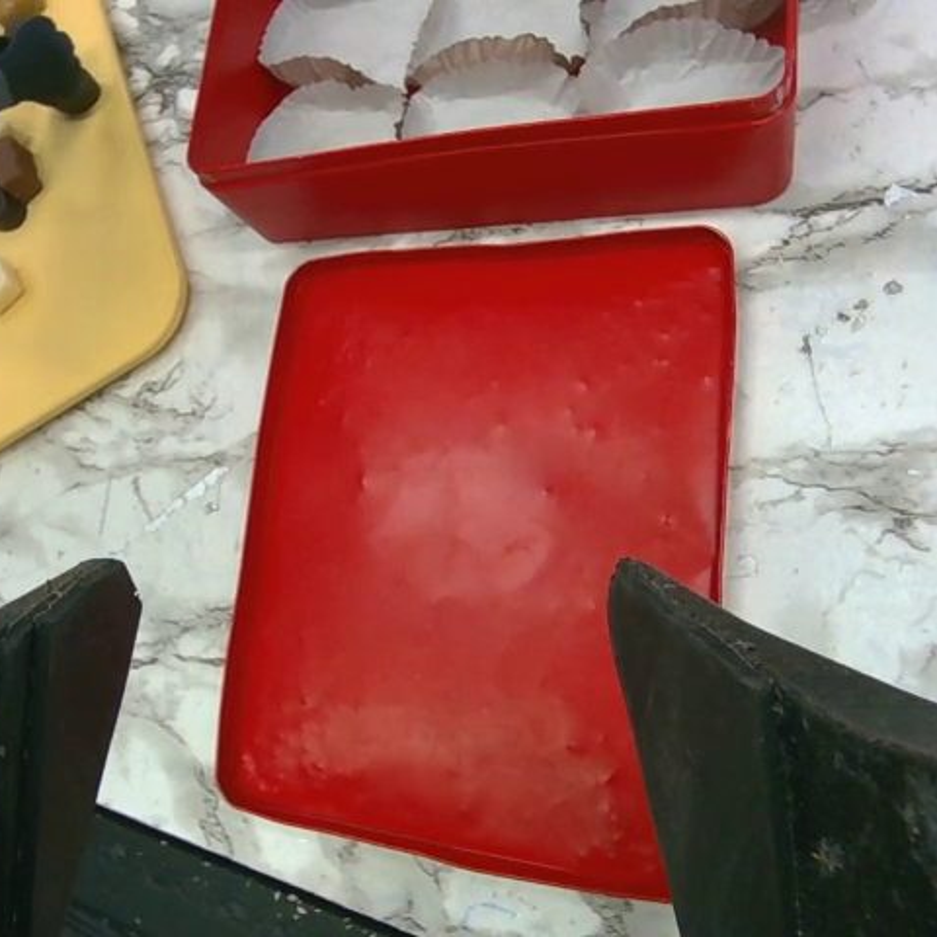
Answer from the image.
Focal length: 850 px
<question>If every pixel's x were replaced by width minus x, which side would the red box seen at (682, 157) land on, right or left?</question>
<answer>left</answer>
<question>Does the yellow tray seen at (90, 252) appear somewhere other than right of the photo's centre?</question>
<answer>yes</answer>
